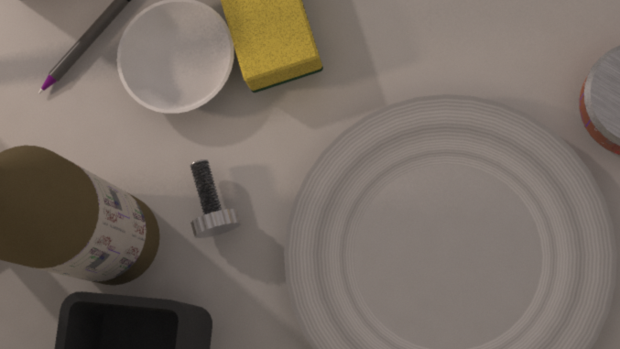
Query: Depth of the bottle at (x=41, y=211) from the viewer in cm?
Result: 59.3 cm
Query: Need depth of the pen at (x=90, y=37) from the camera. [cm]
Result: 83.1 cm
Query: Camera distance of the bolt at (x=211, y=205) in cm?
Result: 77.6 cm
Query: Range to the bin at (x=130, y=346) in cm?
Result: 78.5 cm
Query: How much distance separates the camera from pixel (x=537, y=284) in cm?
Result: 75.4 cm
